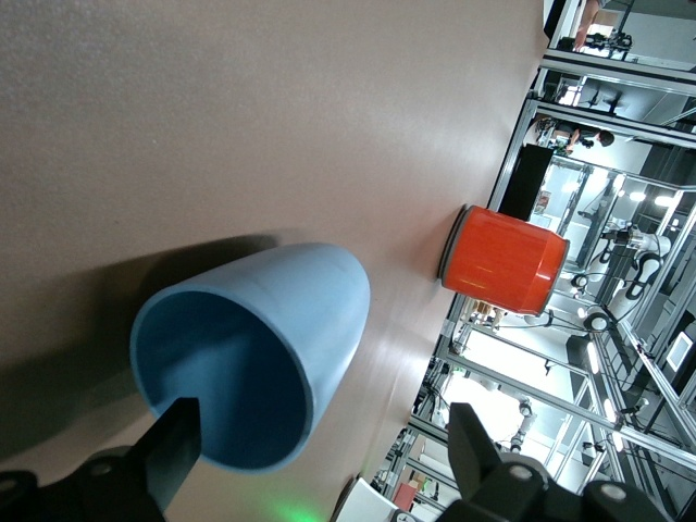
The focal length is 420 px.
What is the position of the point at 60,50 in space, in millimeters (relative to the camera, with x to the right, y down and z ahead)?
(-73, -54, 105)

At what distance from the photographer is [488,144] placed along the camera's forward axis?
33.38 inches

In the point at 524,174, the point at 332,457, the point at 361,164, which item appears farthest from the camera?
the point at 524,174

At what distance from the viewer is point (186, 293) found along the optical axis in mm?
165

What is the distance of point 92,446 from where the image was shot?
0.529 feet

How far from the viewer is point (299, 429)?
158 millimetres

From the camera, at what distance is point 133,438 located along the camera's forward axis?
18.1 centimetres

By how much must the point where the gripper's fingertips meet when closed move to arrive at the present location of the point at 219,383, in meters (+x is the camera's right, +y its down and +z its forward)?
(-0.047, -0.011, 0.018)

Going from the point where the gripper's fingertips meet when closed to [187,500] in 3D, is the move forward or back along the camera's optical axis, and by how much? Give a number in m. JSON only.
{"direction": "forward", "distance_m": 0.078}

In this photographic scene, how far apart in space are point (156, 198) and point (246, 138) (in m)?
0.051

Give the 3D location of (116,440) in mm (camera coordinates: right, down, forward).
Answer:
(-97, 72, 172)

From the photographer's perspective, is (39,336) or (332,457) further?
(332,457)

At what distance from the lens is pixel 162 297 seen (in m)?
0.144

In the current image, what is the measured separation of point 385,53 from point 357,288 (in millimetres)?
166

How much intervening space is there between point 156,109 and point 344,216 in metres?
0.184

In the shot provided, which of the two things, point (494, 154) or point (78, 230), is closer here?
point (78, 230)

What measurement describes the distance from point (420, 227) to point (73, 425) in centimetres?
46.2

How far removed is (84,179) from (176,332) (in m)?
0.072

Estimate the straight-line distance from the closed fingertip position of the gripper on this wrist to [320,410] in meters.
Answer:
0.015

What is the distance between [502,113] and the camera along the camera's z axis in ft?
2.845

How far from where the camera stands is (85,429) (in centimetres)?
15.5

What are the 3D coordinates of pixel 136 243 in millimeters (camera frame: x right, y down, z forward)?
(-75, -8, 147)

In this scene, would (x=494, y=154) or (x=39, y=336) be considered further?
(x=494, y=154)

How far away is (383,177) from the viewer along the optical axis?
0.357 metres

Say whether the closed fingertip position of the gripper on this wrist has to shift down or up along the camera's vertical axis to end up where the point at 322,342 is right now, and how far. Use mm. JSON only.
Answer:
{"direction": "up", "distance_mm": 34}

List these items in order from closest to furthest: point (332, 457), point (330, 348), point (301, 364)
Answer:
point (301, 364), point (330, 348), point (332, 457)

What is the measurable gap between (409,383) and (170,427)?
3.225 feet
